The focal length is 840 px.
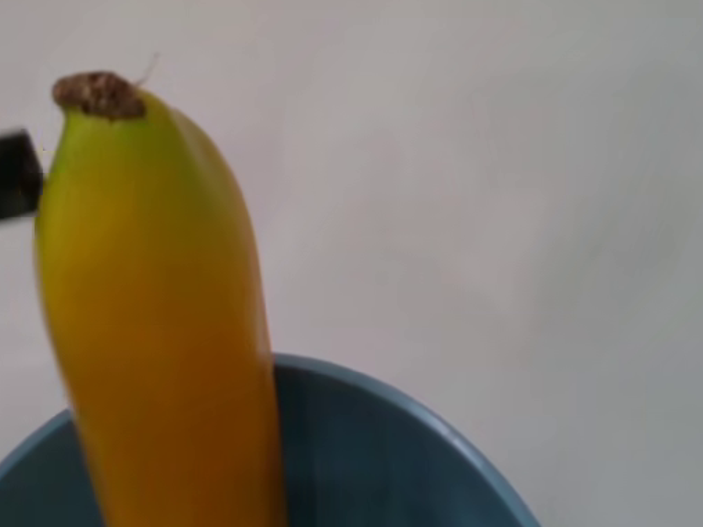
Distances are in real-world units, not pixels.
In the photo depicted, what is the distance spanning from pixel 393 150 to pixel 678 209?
0.123m

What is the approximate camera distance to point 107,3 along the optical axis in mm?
496

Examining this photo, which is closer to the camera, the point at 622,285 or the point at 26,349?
the point at 622,285

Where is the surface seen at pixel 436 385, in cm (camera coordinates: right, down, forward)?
(3.2, 4.5, 31.1)

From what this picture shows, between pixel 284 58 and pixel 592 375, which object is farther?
pixel 284 58

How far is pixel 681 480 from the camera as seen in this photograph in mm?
267

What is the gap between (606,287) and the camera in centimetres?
30.8

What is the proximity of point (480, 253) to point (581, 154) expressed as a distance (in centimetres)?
5.9

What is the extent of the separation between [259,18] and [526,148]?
0.572ft

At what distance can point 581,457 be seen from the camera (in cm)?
28.0

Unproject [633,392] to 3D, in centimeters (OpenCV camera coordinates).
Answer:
(9.6, 4.4, 28.6)

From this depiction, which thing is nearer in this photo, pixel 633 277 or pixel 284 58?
pixel 633 277

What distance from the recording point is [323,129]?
0.393 metres

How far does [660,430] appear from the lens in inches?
10.89

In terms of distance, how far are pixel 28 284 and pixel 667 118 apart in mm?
295

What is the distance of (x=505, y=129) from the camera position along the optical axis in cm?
35.8

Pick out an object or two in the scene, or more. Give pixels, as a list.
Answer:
- bowl (395, 483)
- banana (173, 345)

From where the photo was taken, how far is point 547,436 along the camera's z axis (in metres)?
0.287
